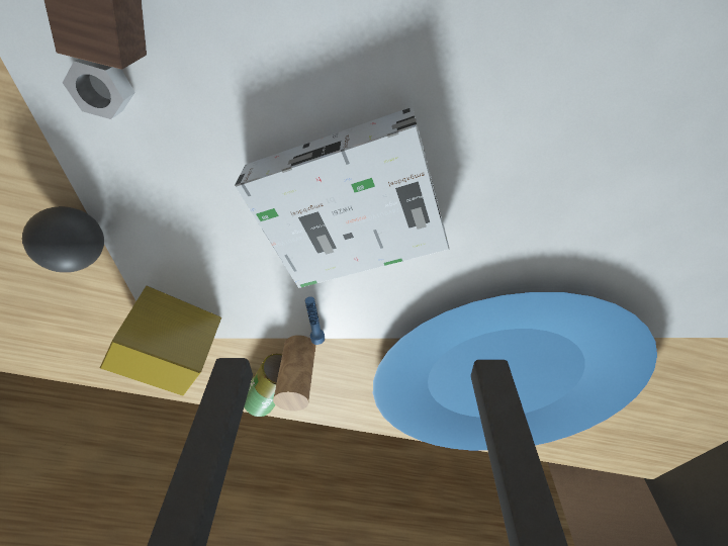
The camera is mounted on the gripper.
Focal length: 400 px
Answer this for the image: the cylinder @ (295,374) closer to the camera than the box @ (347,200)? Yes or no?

no

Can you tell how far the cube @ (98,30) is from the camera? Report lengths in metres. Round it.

0.18

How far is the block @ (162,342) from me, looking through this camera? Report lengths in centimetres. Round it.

29

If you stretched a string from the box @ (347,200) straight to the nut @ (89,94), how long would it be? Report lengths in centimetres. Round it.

15

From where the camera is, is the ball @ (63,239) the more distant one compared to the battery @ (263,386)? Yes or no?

no

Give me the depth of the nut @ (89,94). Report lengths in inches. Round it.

8

